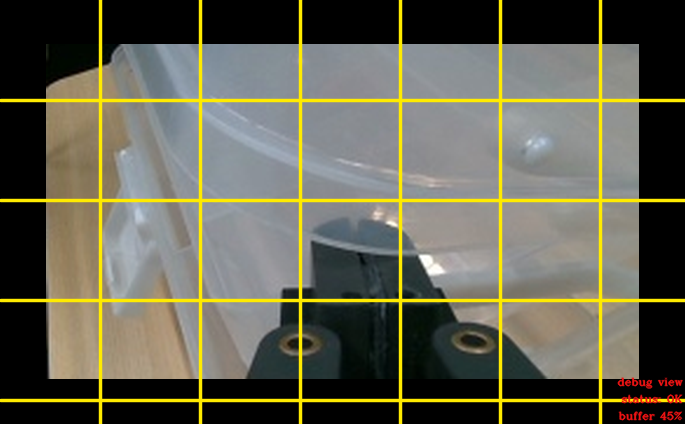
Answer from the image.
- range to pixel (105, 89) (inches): 20.9
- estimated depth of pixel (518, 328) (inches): 10.4
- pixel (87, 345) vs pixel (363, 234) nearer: pixel (363, 234)
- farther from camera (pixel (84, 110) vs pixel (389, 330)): pixel (84, 110)
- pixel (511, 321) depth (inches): 10.6
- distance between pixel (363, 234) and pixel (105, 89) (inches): 20.6
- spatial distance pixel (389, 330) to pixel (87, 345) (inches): 10.5
